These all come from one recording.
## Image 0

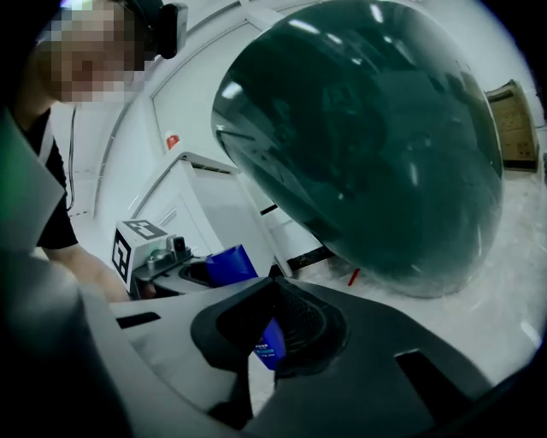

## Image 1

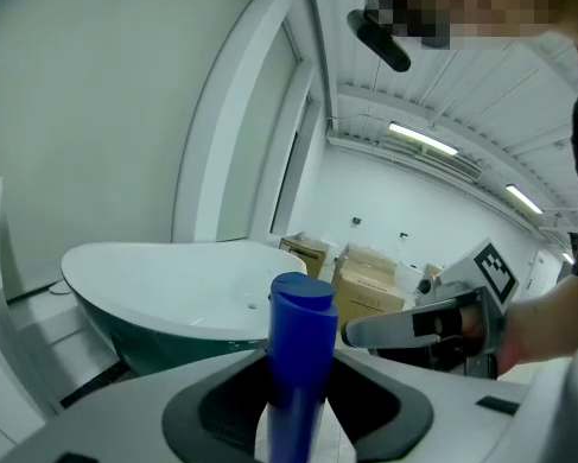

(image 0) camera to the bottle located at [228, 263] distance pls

12.4cm

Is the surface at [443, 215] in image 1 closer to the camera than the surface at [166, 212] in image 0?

No

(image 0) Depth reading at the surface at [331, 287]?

57.3cm

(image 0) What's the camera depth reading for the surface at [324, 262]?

79.6cm

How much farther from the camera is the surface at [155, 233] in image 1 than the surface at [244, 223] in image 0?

20.4cm

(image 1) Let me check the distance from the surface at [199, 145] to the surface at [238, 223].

88.5cm

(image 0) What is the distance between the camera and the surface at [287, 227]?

82.9cm

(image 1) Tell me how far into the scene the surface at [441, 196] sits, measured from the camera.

332.7cm

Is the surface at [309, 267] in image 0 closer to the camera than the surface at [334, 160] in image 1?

Yes

